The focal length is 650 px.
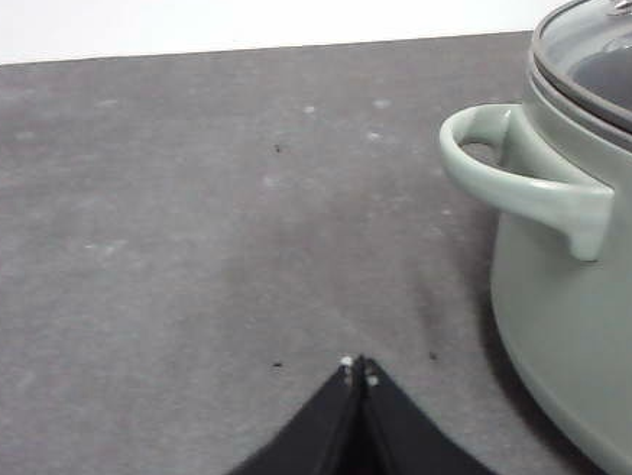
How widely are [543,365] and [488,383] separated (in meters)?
0.055

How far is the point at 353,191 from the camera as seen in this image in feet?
1.444

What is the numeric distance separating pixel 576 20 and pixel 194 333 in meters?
0.226

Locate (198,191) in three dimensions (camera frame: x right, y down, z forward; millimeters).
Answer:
(-79, -31, 451)

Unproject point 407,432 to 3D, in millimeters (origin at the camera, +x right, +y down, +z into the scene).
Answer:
(13, 29, 96)

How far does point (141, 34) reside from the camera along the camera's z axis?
2.351ft

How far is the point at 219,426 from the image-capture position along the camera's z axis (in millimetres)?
275

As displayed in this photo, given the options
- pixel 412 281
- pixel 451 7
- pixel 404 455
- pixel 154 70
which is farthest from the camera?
pixel 451 7

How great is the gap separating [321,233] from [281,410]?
0.464 feet

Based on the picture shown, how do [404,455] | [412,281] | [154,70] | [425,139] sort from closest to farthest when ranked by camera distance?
[404,455] → [412,281] → [425,139] → [154,70]

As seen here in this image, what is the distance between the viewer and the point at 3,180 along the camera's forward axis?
48.4cm

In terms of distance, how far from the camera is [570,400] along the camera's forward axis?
0.731 feet

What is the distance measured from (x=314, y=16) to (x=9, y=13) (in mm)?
310

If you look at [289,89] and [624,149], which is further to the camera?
[289,89]

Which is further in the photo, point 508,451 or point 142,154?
point 142,154

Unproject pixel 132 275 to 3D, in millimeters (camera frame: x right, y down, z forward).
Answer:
(-101, 21, 370)

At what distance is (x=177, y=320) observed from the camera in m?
0.336

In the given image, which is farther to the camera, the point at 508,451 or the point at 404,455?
the point at 508,451

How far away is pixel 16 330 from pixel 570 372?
262 millimetres

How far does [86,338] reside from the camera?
32.7 cm

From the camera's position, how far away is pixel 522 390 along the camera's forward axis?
28.1 cm

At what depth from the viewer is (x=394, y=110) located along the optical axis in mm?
555

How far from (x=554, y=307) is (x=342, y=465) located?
145mm
